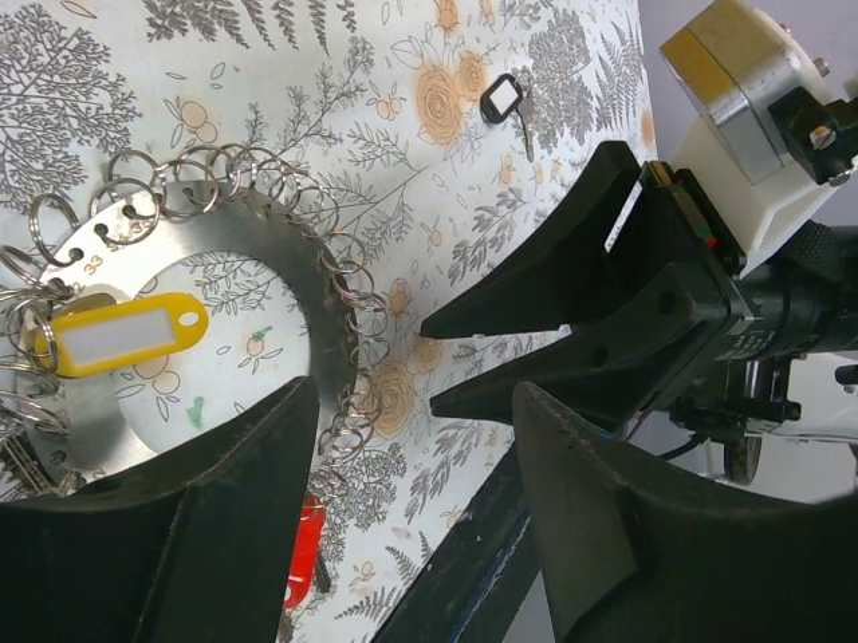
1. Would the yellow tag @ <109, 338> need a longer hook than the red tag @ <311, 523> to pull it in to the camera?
No
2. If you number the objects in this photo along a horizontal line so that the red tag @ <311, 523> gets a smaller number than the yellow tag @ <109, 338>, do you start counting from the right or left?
Right
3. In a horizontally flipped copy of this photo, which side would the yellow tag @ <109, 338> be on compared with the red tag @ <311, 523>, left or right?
Right
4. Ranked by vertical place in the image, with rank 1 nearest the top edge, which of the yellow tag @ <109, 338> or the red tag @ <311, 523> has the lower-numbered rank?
The yellow tag
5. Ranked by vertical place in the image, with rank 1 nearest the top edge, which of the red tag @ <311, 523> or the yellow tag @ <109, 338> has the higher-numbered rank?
The red tag
